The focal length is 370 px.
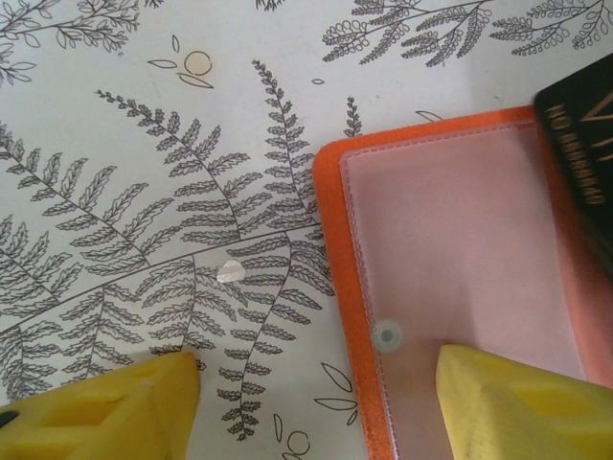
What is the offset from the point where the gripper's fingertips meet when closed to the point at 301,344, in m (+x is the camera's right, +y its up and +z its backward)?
(-0.004, 0.005, -0.004)

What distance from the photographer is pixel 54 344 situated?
0.095m

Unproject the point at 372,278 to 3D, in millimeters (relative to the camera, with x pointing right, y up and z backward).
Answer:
(16, -12, -97)

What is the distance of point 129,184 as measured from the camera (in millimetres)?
99

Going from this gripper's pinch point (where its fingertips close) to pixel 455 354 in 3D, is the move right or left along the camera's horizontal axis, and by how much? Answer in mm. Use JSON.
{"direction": "right", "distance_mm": 31}

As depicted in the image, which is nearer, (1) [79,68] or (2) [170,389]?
(2) [170,389]

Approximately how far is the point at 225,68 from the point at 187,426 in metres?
0.093

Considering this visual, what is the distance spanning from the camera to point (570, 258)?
98 millimetres

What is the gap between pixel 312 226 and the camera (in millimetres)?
100

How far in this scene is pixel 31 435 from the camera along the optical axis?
2.31 inches

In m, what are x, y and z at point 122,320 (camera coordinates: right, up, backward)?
(-0.049, -0.023, -0.096)

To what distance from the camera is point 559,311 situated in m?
0.098

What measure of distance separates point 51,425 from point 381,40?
0.117 m

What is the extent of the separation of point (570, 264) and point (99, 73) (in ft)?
0.452

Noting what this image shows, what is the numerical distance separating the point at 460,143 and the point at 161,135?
80 millimetres

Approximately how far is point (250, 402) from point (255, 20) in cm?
10.4

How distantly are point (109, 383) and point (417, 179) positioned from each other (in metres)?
0.084

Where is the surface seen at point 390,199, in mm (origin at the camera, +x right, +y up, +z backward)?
(21, 8, -97)

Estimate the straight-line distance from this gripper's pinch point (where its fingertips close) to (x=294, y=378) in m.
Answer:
0.007

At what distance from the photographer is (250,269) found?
0.099m

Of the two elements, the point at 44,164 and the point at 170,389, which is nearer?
the point at 170,389

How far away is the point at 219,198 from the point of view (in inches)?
3.93

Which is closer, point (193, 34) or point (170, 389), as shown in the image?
point (170, 389)

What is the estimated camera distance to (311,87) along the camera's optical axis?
0.340 ft
